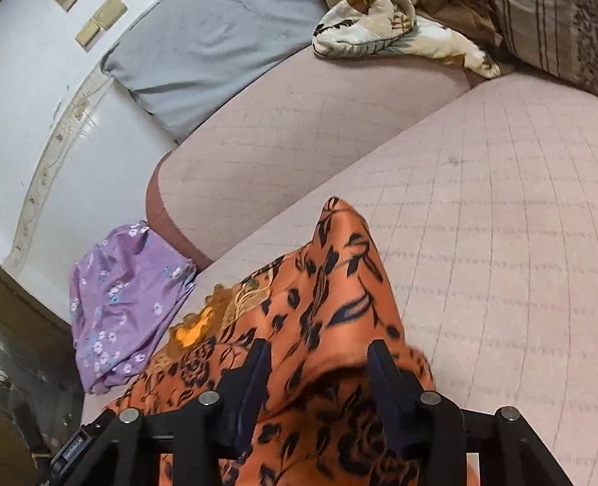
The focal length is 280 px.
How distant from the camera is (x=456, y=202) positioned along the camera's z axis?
0.226 meters

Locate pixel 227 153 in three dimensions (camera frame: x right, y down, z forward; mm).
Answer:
(-125, -157, 456)

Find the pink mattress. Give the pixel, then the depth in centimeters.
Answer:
[515,225], 16.8 centimeters

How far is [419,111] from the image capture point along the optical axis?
40.1 cm

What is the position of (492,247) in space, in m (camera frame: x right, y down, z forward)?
(0.144, 0.000, 0.172)

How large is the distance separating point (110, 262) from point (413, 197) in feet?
1.927

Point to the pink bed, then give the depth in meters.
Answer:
(515, 247), 0.157 meters

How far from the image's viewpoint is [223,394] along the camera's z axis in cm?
7.8

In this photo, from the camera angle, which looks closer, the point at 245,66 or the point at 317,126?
the point at 317,126

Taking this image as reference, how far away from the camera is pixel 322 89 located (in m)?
0.405

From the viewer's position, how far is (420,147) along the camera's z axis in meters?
0.327

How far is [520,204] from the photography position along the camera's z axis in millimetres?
175

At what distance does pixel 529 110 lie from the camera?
0.234 m

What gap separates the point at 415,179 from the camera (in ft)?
0.945

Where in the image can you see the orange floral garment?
(311, 315)

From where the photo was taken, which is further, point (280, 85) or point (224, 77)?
point (224, 77)

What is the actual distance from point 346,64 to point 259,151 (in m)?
0.210

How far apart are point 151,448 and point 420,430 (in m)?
0.081

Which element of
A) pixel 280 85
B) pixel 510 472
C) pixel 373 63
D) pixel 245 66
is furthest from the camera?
pixel 245 66

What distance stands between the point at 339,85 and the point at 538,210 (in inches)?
13.85
